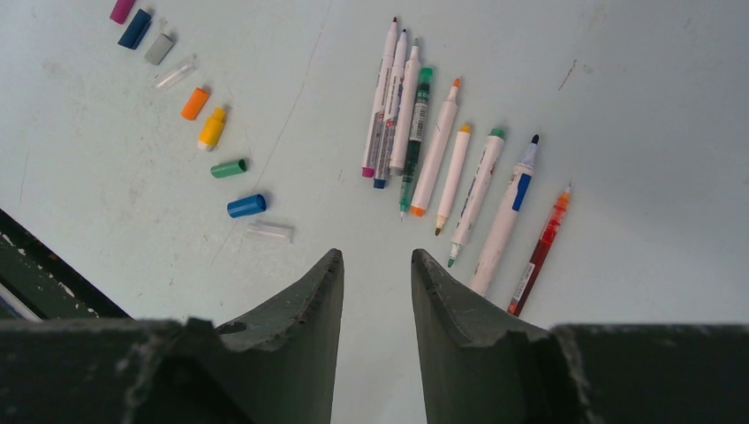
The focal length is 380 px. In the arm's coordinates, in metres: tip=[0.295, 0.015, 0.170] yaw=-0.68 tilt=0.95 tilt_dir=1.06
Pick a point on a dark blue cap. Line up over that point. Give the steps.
Dark blue cap: at (251, 205)
Going straight down, the gripper lands at: (426, 244)
Error right in the picture ≈ -0.150 m
Error up in the picture ≈ 0.034 m
Picture right, in the arm's axes = (cos(yaw), sin(yaw)) = (cos(-0.68), sin(-0.68)) = (0.778, -0.629)
Picture up, in the arm's axes = (-sin(yaw), cos(yaw)) = (0.629, 0.778)
Move = error right · picture right + error up · picture up = -0.150 · (0.778, -0.629) + 0.034 · (0.629, 0.778) = (-0.095, 0.121) m
Goal = tip + move = (0.295, 0.015) + (-0.095, 0.121) = (0.200, 0.136) m
Distance to move = √((-0.095)² + 0.121²) = 0.154 m
Lined up to begin with (within 0.02 m)? 0.154 ≥ 0.02, so no
